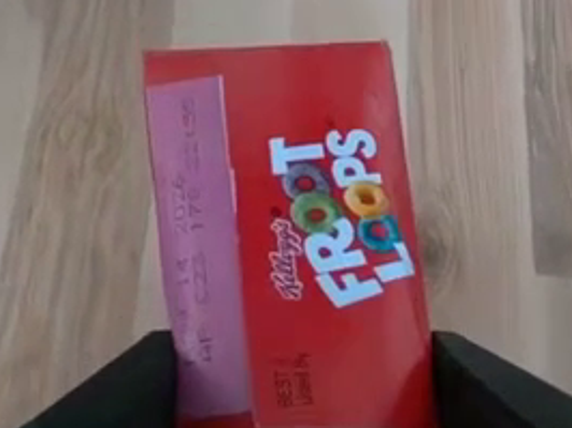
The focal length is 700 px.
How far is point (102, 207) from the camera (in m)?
0.24
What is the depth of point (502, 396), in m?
0.08
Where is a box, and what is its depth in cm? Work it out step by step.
Position in the image: (291, 261)
Opposite edges: (165, 268), (415, 246)
Span in pixels = √((415 - 165)² + (268 - 246)²) = 251 px
Real span ≈ 3.9 cm
Depth = focal length × real span / span in pixels = 700 × 3.9 / 251 = 10.9 cm
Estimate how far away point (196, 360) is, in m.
0.10
